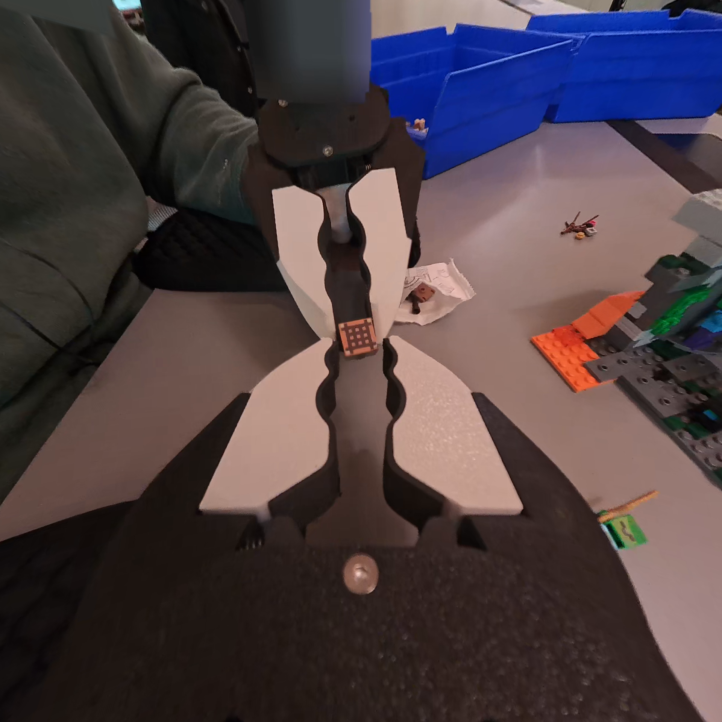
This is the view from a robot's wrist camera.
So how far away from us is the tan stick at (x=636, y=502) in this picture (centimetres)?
13.8 centimetres
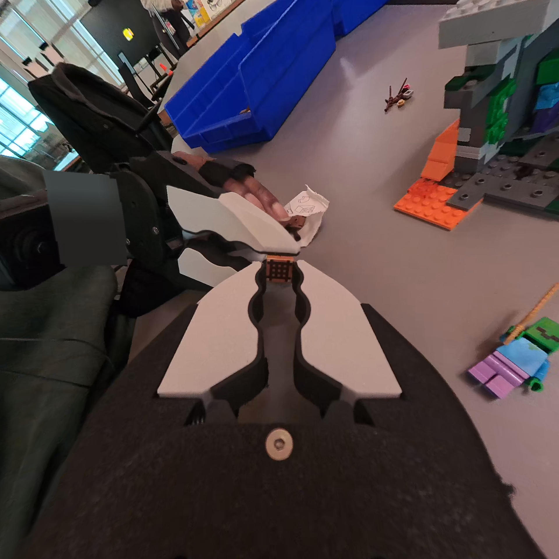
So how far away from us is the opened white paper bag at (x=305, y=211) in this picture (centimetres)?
21.5 centimetres
